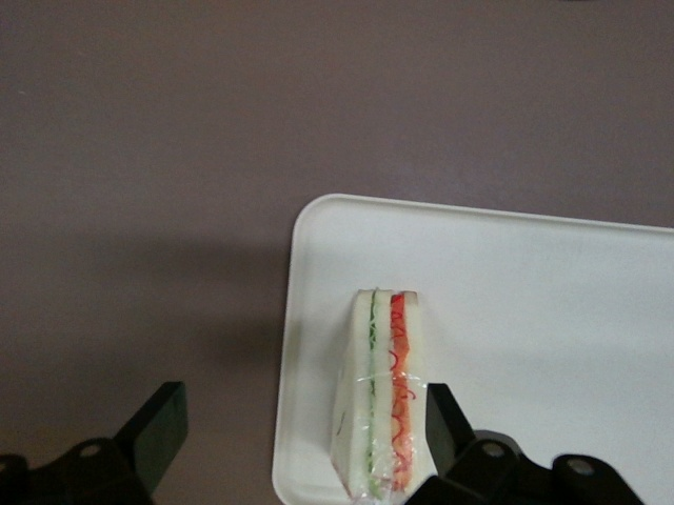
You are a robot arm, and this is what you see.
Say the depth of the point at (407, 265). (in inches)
13.1in or so.
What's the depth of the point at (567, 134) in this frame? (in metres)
Estimated at 0.326m.
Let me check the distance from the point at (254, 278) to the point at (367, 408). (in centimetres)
Somewhere around 13.7cm.
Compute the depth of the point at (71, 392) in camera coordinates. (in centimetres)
It's 34.0cm away.
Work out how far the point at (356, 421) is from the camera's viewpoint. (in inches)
It's roughly 10.3in from the lens.
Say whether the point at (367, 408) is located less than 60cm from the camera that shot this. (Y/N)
Y.
